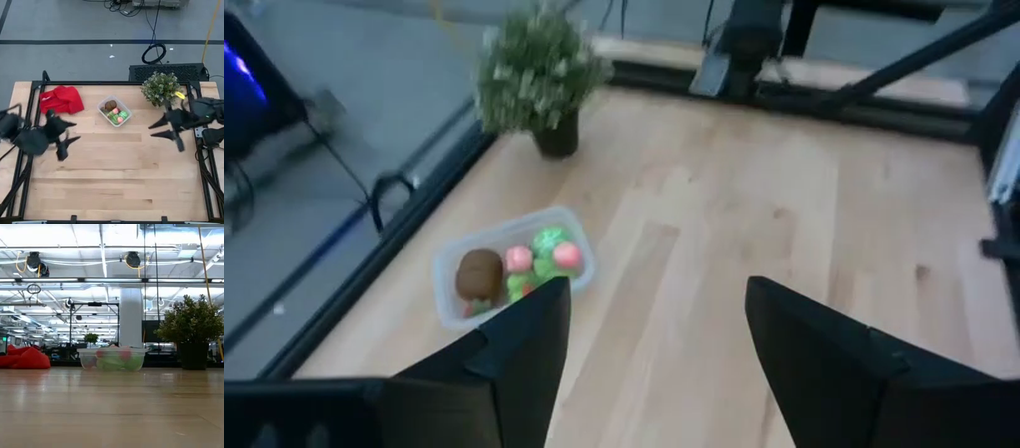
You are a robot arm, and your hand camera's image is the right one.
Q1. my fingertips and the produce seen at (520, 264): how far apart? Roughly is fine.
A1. 14 in.

